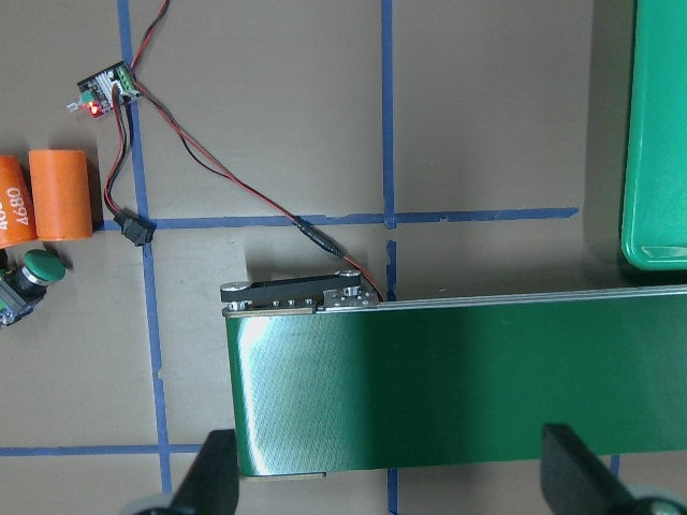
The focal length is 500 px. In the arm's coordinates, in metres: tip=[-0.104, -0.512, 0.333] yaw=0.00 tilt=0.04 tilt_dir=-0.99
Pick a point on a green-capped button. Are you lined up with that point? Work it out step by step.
Green-capped button: at (41, 263)
Where the gripper would land: (354, 274)
Gap right in the image ≈ -0.294 m
Gap up in the image ≈ 0.015 m
Image right, in the arm's axes = (cos(yaw), sin(yaw)) = (cos(0.00), sin(0.00)) = (1.000, 0.000)
Image up, in the arm's axes = (-sin(yaw), cos(yaw)) = (0.000, 1.000)
Move = gap right × image right + gap up × image up = -0.294 × (1.000, 0.000) + 0.015 × (0.000, 1.000) = (-0.294, 0.015) m
Goal = tip + move = (-0.104, -0.512) + (-0.294, 0.015) = (-0.398, -0.497) m
Length of the move = √((-0.294)² + 0.015²) = 0.294 m
Lined up (within 0.02 m)? 0.294 ≥ 0.02, so no
